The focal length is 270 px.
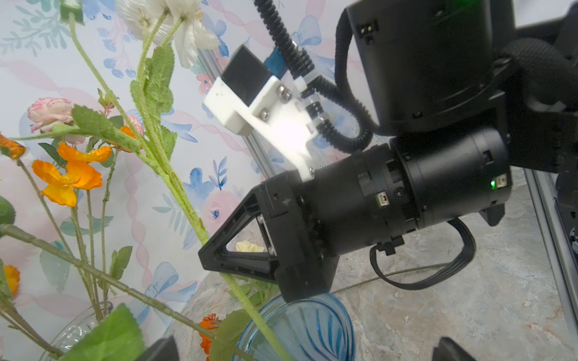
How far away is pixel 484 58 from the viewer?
0.112m

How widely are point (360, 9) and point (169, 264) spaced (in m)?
0.694

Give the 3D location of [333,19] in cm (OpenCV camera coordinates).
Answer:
(10.3, -33.7, 61.6)

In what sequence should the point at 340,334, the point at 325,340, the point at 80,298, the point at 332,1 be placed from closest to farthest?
the point at 340,334 → the point at 325,340 → the point at 80,298 → the point at 332,1

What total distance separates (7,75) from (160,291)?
0.480m

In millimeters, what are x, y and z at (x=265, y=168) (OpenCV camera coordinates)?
(-79, -35, 951)

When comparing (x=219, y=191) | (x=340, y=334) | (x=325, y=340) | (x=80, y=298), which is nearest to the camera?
(x=340, y=334)

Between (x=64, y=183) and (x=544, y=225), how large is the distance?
66.0cm

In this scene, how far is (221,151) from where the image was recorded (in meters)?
0.830

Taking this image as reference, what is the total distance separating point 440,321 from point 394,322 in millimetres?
64

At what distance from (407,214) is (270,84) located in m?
0.106

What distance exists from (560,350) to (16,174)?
82.7cm

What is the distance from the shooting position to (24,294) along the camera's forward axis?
0.478m

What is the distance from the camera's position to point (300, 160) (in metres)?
0.161

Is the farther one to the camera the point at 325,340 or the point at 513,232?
the point at 513,232

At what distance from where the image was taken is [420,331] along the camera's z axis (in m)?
0.353

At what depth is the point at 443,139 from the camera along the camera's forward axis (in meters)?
0.139

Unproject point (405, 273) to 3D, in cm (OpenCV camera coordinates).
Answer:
(20.0, 15.0, 43.6)

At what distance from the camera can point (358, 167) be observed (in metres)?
0.154

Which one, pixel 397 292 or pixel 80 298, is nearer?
pixel 397 292

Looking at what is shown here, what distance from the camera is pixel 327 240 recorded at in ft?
0.519

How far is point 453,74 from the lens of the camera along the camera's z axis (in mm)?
115
